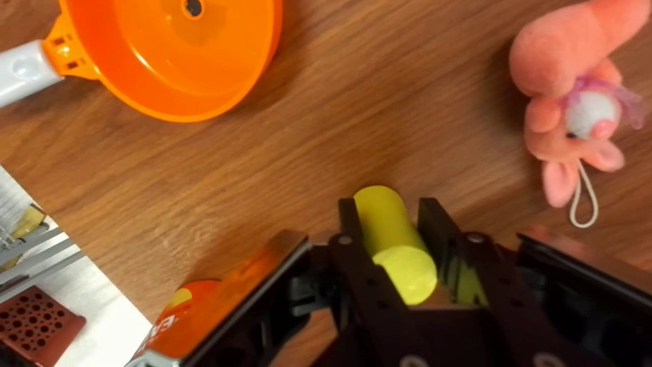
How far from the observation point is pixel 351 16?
174mm

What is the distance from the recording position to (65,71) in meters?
0.163

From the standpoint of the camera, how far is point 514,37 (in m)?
0.172

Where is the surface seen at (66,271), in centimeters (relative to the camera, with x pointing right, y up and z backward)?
(-84.1, -28.2, -120.9)

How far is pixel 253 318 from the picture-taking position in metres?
0.091

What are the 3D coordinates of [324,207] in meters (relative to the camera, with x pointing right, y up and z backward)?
(-0.001, -0.013, -0.211)

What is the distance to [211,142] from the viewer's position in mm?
201

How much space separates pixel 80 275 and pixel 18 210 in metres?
0.268

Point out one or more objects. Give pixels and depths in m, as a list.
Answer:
- yellow block [395, 244]: 0.140 m
- brown table [306, 153]: 0.200 m
- can [176, 309]: 0.208 m

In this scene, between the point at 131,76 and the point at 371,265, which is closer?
the point at 371,265

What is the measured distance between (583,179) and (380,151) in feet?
0.346

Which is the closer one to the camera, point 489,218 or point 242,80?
point 242,80

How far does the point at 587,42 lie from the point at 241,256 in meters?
0.198

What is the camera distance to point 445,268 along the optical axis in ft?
0.471

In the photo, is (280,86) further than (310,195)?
No

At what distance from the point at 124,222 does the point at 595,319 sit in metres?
0.228

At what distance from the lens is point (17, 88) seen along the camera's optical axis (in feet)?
0.538

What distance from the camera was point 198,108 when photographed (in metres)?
0.170
